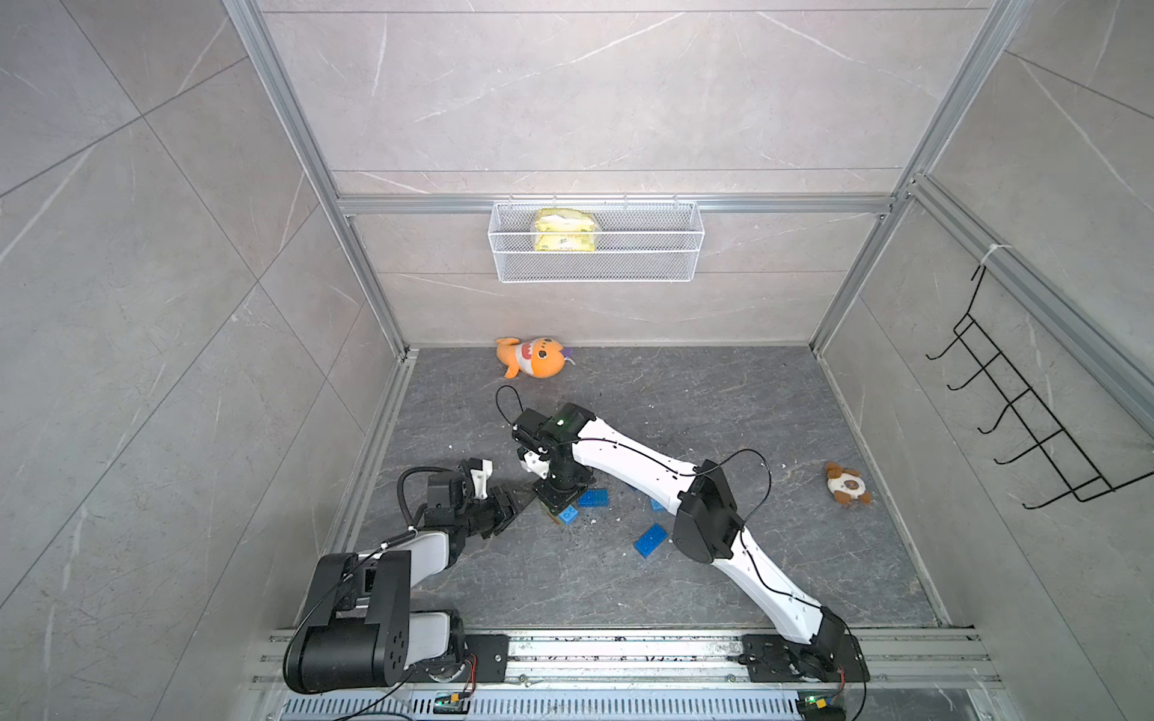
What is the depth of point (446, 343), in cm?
126.8
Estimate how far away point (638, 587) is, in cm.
82.9
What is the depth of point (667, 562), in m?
0.86
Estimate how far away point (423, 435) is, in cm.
105.0
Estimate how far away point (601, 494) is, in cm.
92.9
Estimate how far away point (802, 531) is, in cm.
90.0
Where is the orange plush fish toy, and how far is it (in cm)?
(543, 358), 108.4 cm
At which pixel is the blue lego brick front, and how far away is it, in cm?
(651, 539), 86.8 cm
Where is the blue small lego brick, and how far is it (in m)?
(594, 497), 0.928 m
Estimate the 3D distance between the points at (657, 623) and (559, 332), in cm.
75.5
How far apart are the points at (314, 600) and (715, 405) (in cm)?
90.6
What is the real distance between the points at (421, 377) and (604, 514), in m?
0.61
